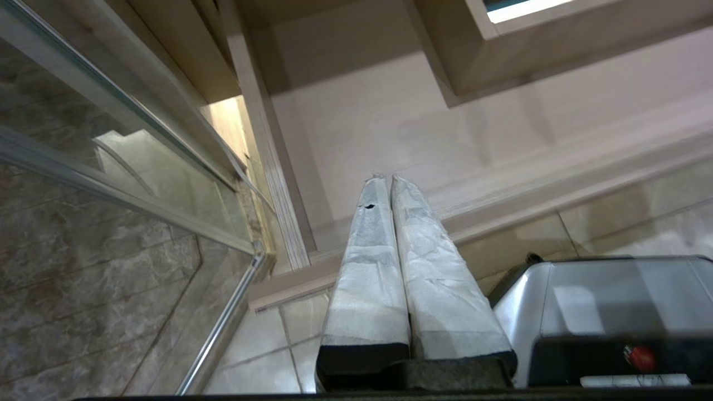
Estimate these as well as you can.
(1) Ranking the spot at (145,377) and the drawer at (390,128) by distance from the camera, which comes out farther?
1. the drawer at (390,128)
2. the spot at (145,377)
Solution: 2
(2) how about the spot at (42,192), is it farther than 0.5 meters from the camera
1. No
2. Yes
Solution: 2
